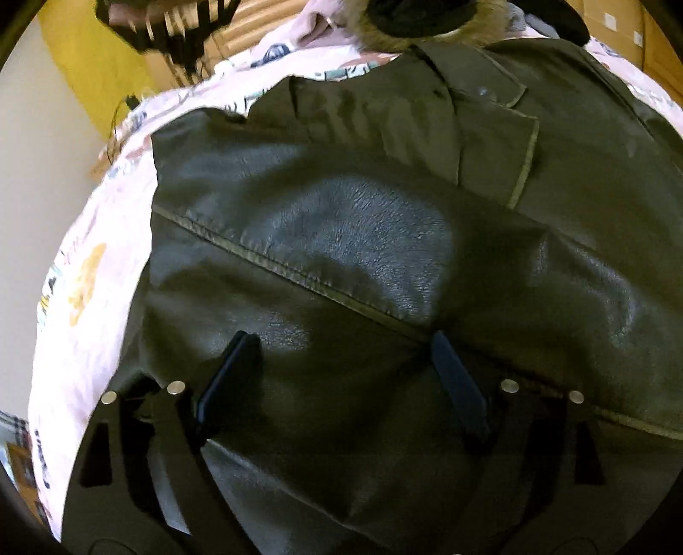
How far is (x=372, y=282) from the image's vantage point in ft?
0.39

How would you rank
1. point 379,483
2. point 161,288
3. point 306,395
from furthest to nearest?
point 161,288 → point 306,395 → point 379,483

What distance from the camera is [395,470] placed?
0.08 m

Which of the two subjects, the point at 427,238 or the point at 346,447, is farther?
the point at 427,238

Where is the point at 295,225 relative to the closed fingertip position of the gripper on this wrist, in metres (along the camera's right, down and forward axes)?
(-0.024, -0.058, 0.002)

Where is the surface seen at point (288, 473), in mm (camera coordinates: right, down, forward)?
(-20, 77, 76)

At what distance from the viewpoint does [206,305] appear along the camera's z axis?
12.6cm

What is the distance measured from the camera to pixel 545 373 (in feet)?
0.28

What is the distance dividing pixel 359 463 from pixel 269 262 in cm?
10.3

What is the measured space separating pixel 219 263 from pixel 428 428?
134 mm

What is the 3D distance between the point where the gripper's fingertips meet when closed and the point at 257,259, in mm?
60

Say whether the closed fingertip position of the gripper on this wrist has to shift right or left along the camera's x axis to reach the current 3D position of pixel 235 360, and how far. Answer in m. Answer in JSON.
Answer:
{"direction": "left", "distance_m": 0.040}

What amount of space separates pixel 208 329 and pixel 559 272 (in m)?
0.18

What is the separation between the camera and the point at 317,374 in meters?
0.10

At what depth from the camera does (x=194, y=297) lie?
130 millimetres

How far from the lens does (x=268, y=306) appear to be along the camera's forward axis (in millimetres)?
122

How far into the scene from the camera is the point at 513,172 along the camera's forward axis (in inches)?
5.67

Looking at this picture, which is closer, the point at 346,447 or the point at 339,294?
the point at 346,447

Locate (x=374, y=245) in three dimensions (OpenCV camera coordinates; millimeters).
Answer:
(15, -12, 124)

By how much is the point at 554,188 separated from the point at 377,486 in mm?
199

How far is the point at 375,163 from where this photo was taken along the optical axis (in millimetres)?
140

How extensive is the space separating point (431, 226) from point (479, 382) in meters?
0.08

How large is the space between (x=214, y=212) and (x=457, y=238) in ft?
0.45

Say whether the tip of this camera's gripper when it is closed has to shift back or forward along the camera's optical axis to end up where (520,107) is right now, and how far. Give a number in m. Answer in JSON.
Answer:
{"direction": "forward", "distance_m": 0.050}

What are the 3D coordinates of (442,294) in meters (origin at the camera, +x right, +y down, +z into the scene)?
(0.045, 0.011, 0.113)

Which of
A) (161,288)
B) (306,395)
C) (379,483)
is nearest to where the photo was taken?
(379,483)

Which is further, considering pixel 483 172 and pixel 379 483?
pixel 483 172
